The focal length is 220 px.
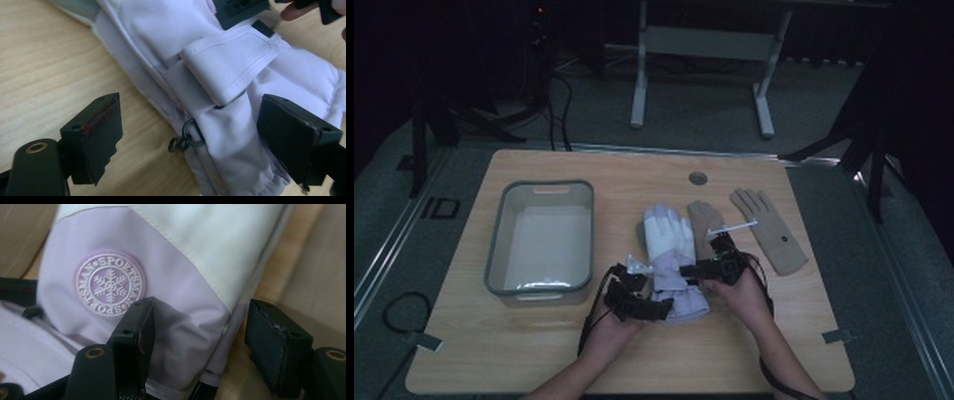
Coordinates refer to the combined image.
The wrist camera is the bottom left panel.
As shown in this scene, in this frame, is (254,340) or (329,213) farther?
(329,213)

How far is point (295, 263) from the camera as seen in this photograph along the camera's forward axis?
0.119 m

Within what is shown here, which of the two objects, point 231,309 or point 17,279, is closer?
point 231,309

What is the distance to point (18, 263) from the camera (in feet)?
0.709

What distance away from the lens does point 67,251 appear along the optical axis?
111 millimetres

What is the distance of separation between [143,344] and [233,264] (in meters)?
0.051

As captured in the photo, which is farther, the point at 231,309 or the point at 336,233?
the point at 336,233

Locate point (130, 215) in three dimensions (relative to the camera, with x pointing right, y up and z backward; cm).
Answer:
(-1.9, 4.0, -10.1)

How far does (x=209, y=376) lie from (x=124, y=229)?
78 millimetres

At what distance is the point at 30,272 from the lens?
0.735 ft

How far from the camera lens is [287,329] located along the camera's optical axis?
7.1 centimetres

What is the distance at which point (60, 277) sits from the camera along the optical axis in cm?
11.1

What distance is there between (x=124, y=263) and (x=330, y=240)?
0.110 m

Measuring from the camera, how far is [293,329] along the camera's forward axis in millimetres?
71

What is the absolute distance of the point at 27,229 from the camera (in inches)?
8.30

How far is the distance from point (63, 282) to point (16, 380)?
0.053 m

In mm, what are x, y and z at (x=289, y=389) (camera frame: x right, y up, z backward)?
(41, -30, -73)
